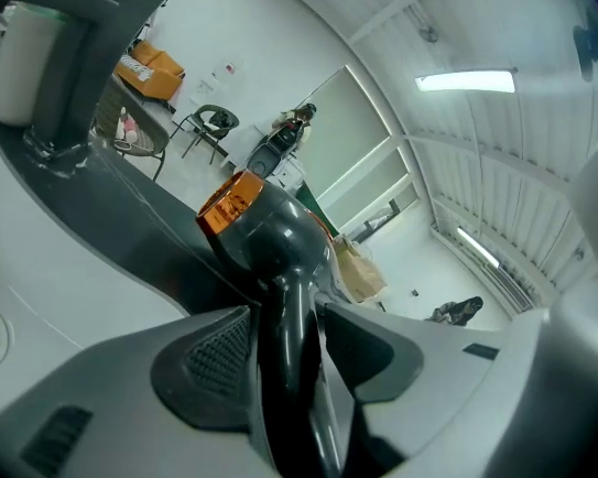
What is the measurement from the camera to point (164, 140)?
0.602m

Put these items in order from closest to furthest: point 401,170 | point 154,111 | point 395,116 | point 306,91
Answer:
point 154,111, point 306,91, point 395,116, point 401,170

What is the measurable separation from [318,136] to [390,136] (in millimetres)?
1494

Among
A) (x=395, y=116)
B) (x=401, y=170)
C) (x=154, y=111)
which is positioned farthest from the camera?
(x=401, y=170)

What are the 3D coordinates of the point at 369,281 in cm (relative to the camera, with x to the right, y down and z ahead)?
(115.4, 70.0, 261.7)

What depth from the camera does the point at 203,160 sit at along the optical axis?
5.762ft

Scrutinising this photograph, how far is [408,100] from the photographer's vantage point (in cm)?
195.7

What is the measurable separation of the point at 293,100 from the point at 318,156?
1064 mm

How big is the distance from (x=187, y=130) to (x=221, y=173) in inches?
38.51

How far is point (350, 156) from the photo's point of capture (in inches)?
114.93

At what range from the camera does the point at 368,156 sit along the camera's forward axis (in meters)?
2.928

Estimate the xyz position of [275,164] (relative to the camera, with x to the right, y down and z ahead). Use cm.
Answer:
(-27.4, -90.4, 189.0)

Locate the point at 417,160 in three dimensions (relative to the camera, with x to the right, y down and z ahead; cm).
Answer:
(243.5, -154.7, 279.5)

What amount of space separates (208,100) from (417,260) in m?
5.884

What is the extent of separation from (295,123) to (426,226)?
14.996 feet

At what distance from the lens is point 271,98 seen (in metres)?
2.026

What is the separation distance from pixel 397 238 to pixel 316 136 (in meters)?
3.395

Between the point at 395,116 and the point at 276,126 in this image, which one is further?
the point at 395,116

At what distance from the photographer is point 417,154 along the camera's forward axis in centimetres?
270.6

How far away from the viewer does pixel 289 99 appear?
2.090 meters

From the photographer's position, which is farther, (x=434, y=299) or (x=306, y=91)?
(x=434, y=299)

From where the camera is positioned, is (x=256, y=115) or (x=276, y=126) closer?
(x=276, y=126)

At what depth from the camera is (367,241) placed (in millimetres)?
4167
